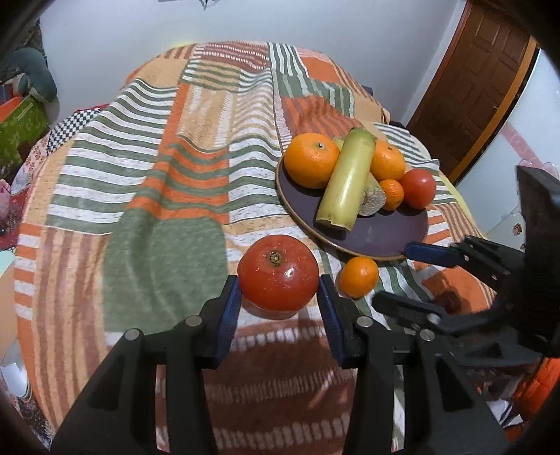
In this image, the depth of the red tomato @ [279, 269] is roughly 10.6 cm.
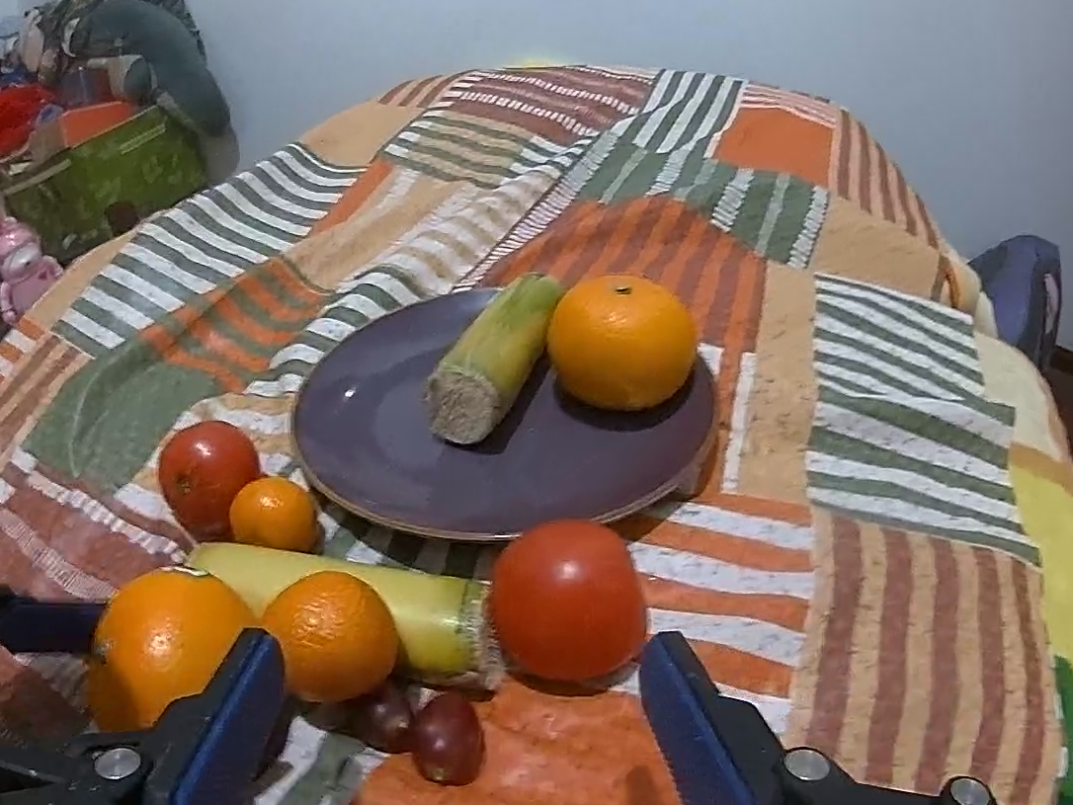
In this image, the depth of the red tomato @ [565, 587] is roughly 16.7 cm.
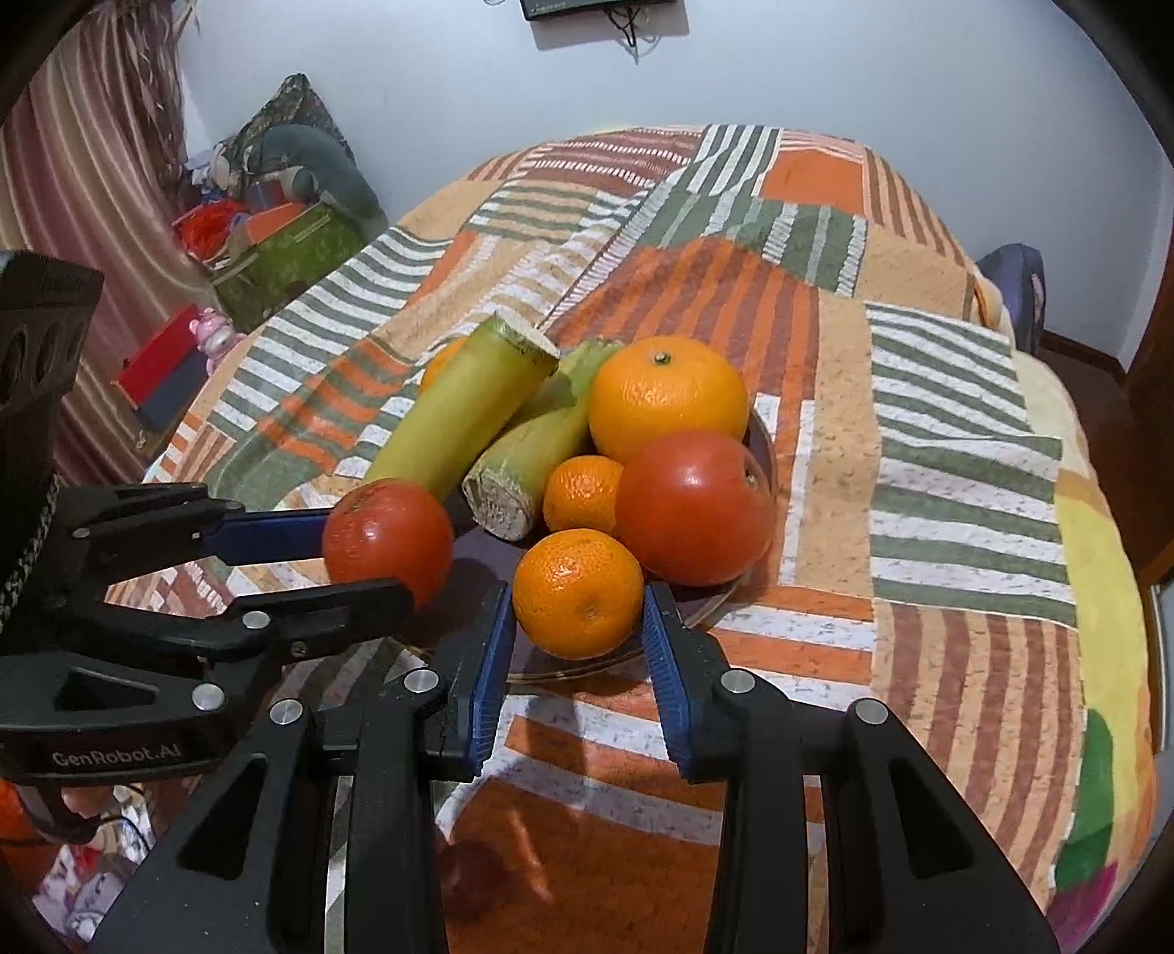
In this image, the depth of the dark purple plate is roughly 18.9 cm.
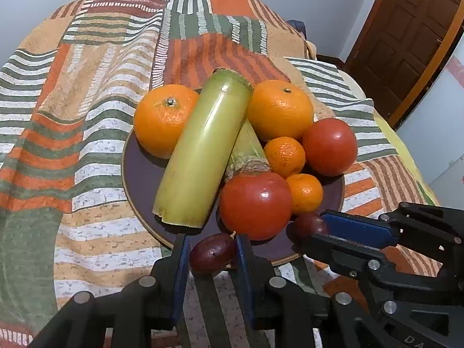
In this image, the depth of the patchwork striped cloth is roughly 13.0 cm.
